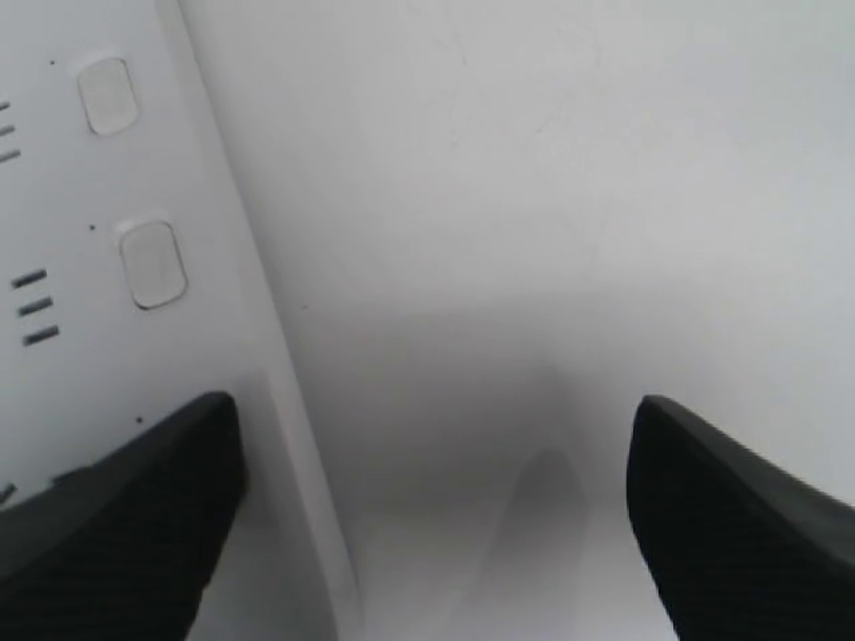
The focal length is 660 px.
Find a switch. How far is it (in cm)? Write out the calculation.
Pixel: (155, 274)
Edge pixels: (141, 226), (164, 305)
Apparent size = √((164 − 141)² + (305 − 226)²) = 82 px
Real size ≈ 1.7 cm
Distance from the camera = focal length × real size ÷ apparent size = 660 × 1.7 ÷ 82 = 13.7 cm
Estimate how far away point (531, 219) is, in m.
0.153
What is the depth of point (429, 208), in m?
0.155
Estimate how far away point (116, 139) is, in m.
0.138
